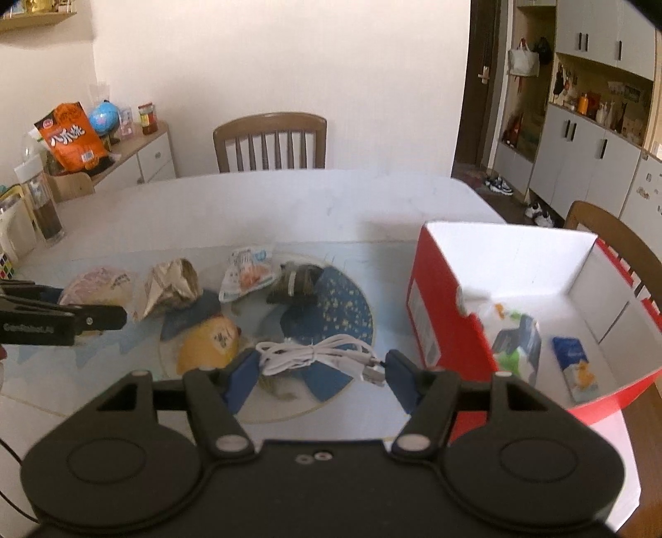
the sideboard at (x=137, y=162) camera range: 0.89 meters
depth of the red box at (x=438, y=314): 0.26 meters
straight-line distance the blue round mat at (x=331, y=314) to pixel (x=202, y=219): 0.31 meters
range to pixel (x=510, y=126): 2.31 meters
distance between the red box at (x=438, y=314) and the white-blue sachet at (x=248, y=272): 0.23 meters
